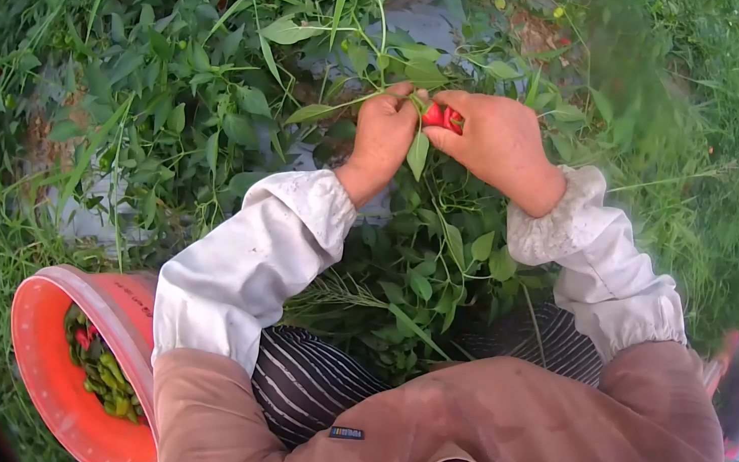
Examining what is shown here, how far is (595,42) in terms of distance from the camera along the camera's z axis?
1.697 ft

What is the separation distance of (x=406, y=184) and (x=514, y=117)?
0.565ft

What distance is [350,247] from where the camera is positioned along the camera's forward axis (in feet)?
1.726

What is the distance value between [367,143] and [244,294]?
18.9 cm

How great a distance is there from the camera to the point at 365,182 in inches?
12.08

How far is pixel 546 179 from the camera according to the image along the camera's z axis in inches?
9.39

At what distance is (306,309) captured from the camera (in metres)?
0.537

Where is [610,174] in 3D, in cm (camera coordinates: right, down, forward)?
(48.0, -10.7, 47.7)

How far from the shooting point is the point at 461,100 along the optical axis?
0.861 feet

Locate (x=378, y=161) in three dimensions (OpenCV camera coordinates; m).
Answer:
(0.009, -0.069, 0.305)

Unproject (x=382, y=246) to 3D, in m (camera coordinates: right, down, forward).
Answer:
(0.020, 0.024, 0.493)

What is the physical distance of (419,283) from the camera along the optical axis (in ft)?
1.194

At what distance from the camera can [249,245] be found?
258mm

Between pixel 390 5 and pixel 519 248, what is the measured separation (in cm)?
56.6

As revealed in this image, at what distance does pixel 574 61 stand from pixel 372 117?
718 millimetres

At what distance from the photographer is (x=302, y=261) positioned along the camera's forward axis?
285 millimetres

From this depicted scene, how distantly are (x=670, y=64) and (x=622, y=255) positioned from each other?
122.2 centimetres
